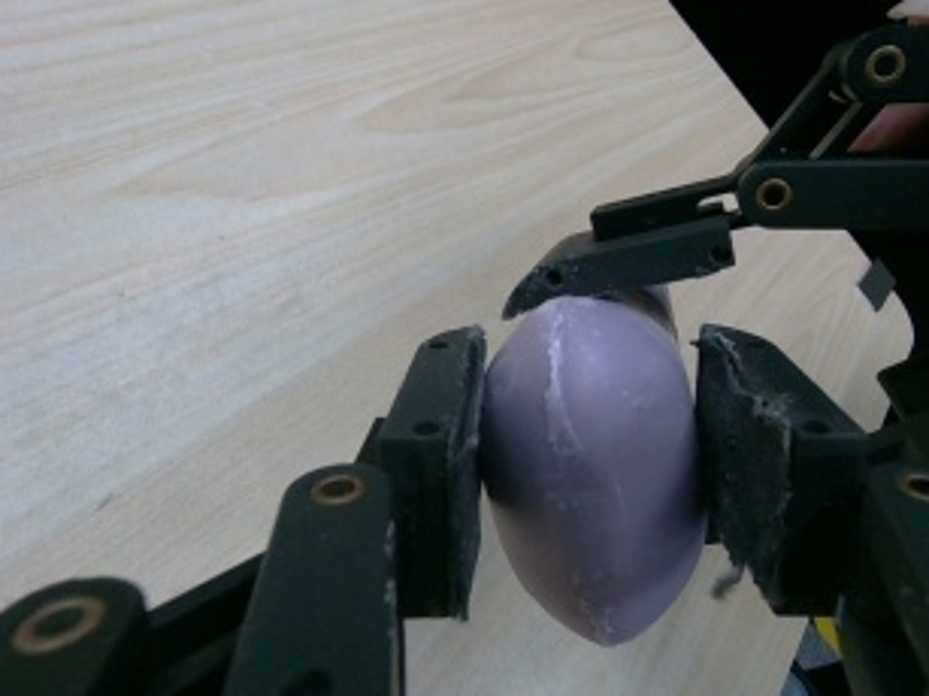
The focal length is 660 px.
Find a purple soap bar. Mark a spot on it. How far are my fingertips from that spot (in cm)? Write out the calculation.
Where the fingertips would meet: pixel (594, 376), depth ~ 11.4 cm
Purple soap bar: pixel (594, 470), depth ~ 8.1 cm
Ahead = object depth - fingertip depth = 8.1 - 11.4 = -3.3 cm
Right of the fingertips ~ -0.3 cm
Down from the fingertips ~ 1.0 cm
Straight-line distance = sqrt(ahead**2 + right**2 + down**2) = sqrt((-3.3)**2 + (-0.3)**2 + 1.0**2) = 3.5 cm
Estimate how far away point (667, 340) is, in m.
0.097
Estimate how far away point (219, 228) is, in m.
0.194
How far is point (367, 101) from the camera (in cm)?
24.9
